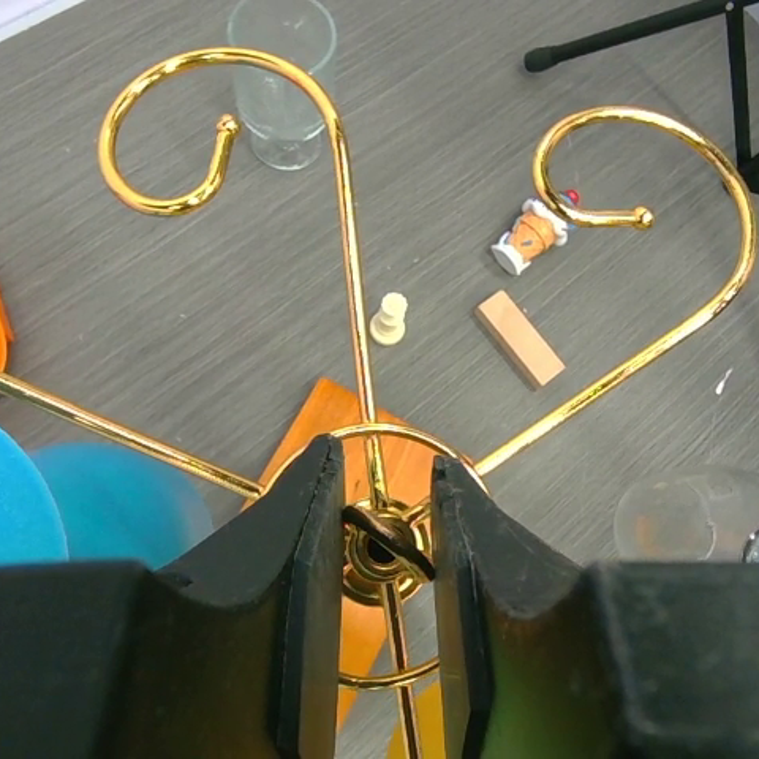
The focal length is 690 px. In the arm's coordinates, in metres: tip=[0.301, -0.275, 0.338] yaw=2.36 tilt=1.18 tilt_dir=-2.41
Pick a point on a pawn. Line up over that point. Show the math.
Pawn: at (389, 320)
Where the gripper would land: (334, 553)
Error right in the image ≈ 0.032 m
Error up in the image ≈ 0.155 m
Image right, in the arm's axes = (cos(yaw), sin(yaw)) = (cos(2.36), sin(2.36)) = (-0.710, 0.704)
Image up, in the arm's axes = (-sin(yaw), cos(yaw)) = (-0.704, -0.710)
Move = error right * image right + error up * image up = 0.032 * (-0.710, 0.704) + 0.155 * (-0.704, -0.710) = (-0.132, -0.088) m
New position = tip + move = (0.301, -0.275) + (-0.132, -0.088) = (0.169, -0.363) m
Distance to move = sqrt((-0.132)^2 + (-0.088)^2) = 0.159 m
Lined up before the move (within 0.02 m)? 0.159 >= 0.02, so no
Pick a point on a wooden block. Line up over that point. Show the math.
Wooden block: at (533, 359)
Where the gripper would land: (334, 553)
Error right in the image ≈ 0.140 m
Error up in the image ≈ 0.136 m
Image right, in the arm's axes = (cos(yaw), sin(yaw)) = (cos(2.36), sin(2.36)) = (-0.710, 0.704)
Image up, in the arm's axes = (-sin(yaw), cos(yaw)) = (-0.704, -0.710)
Move = error right * image right + error up * image up = 0.140 * (-0.710, 0.704) + 0.136 * (-0.704, -0.710) = (-0.195, 0.002) m
New position = tip + move = (0.301, -0.275) + (-0.195, 0.002) = (0.106, -0.273) m
Distance to move = sqrt((-0.195)^2 + 0.002^2) = 0.195 m
Lined up before the move (within 0.02 m)? 0.195 >= 0.02, so no
